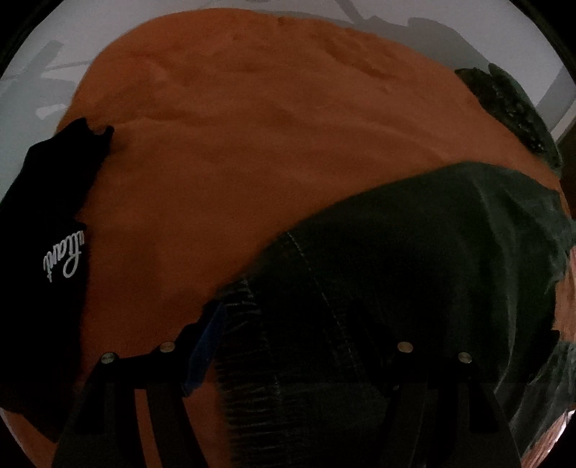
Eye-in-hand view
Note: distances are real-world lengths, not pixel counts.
Point (x=323, y=101) lies at a distance from point (x=133, y=148) of about 21.9 cm.
Measured from the camera, point (x=133, y=148) is 18.4 cm away.
Point (x=467, y=323) lies at a distance from point (x=216, y=375) of about 20.3 cm.
Measured from the camera, point (x=358, y=173) sits behind point (x=134, y=291) by 4.5 cm.
How much farther point (x=323, y=101) is than point (x=280, y=230) from the camera: 5.3 cm.
Measured from the camera, point (x=216, y=375) is 12.4 cm away.
The z-distance from the camera to point (x=467, y=323) is 13.3 cm.
In the real scene, point (x=358, y=173) and point (x=280, y=230) are separated by 8.6 cm, point to point.
